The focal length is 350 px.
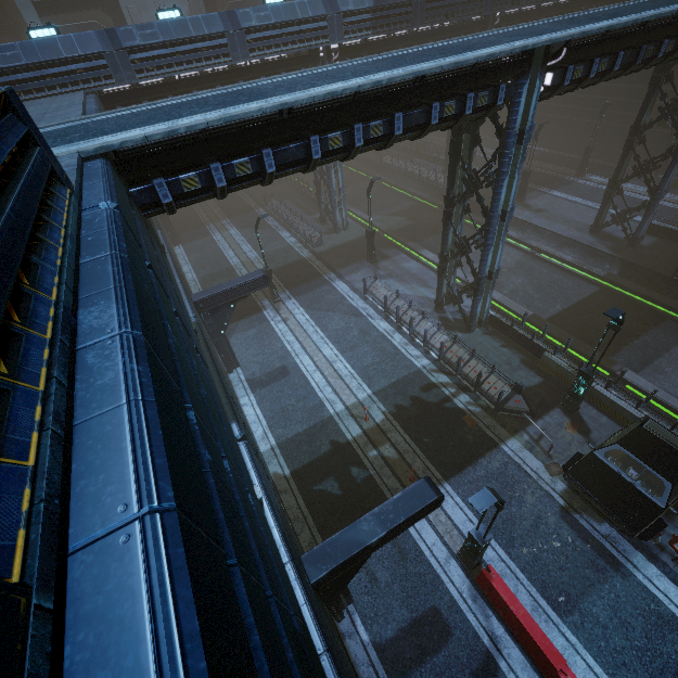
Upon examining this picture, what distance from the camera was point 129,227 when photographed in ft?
16.8

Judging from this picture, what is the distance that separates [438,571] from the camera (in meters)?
11.2

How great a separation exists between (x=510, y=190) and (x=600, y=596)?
14.2m

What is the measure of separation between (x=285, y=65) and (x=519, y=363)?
21.3 meters

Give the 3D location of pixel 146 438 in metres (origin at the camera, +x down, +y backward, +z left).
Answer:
(0.55, -1.89, 1.05)

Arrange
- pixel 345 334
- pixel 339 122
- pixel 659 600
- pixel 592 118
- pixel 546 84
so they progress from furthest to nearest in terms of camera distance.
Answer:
pixel 592 118 > pixel 345 334 > pixel 546 84 > pixel 659 600 > pixel 339 122

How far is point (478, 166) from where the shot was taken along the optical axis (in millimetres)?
36324

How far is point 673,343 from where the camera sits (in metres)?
18.2

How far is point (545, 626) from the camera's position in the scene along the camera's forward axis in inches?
394

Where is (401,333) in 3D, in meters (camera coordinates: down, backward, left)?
(-0.31, -19.48, -3.52)

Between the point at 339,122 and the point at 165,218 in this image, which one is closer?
the point at 339,122

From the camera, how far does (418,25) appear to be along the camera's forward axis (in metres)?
22.4

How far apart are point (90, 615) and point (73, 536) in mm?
367

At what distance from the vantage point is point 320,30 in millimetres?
20027

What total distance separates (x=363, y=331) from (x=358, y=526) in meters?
13.0

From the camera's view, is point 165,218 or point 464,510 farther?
point 165,218

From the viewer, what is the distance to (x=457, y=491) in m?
13.0

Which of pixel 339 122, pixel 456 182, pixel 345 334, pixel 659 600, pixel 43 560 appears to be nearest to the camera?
pixel 43 560

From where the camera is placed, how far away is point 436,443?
14481 mm

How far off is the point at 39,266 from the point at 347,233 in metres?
27.6

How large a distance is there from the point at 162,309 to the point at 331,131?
746cm

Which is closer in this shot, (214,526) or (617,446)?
(214,526)

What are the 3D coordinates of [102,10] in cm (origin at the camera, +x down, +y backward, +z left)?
(-3066, -3234, 2206)
